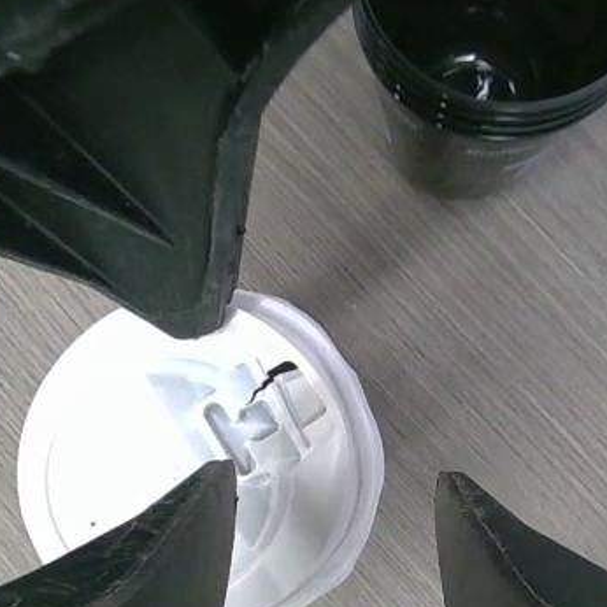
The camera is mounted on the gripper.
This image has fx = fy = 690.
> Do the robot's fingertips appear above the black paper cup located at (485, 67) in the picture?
No.
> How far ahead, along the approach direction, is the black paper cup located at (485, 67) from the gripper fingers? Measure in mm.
204 millimetres.
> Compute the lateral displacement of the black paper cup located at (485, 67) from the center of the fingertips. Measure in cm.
My estimate is 5.9 centimetres right.
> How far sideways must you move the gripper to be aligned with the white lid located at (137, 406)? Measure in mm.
47 millimetres left, roughly.
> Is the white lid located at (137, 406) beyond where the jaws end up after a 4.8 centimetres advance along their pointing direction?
no
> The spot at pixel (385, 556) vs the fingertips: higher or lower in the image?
The spot at pixel (385, 556) is lower in the image.
